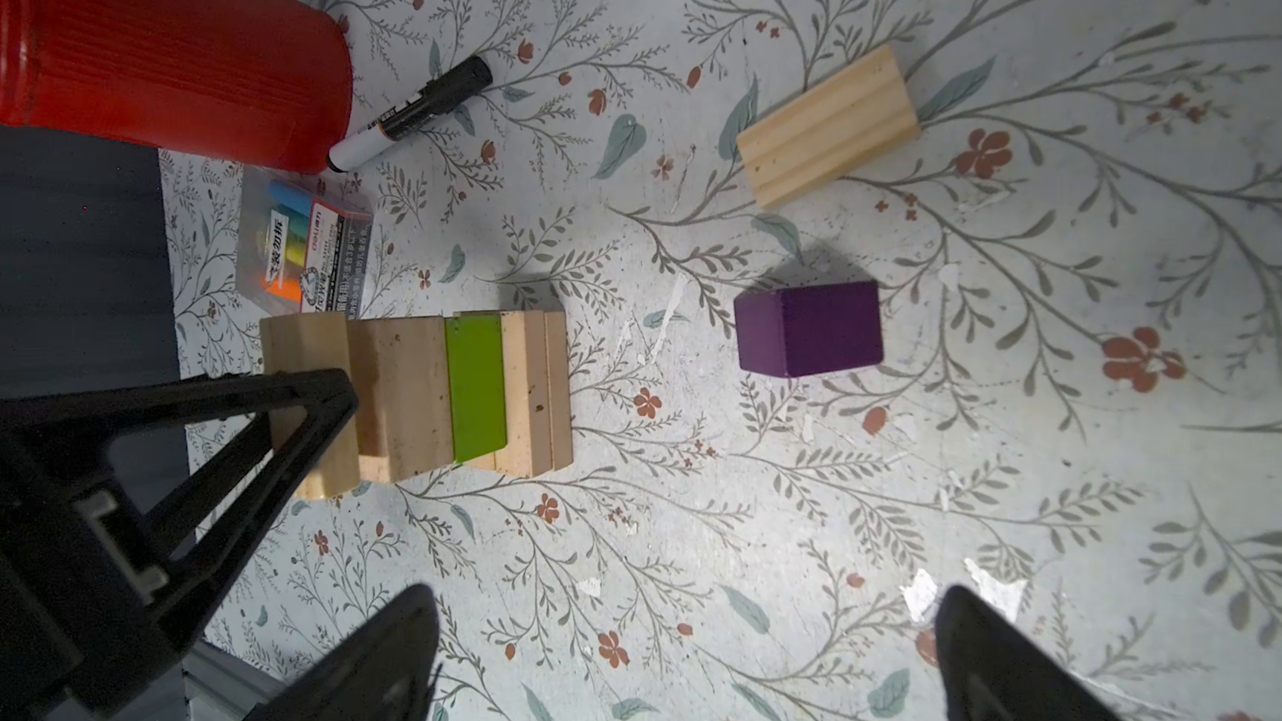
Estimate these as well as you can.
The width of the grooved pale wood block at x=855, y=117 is 31 millimeters.
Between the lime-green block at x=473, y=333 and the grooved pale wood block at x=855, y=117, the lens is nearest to the grooved pale wood block.
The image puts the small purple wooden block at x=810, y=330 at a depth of 177 millimeters.
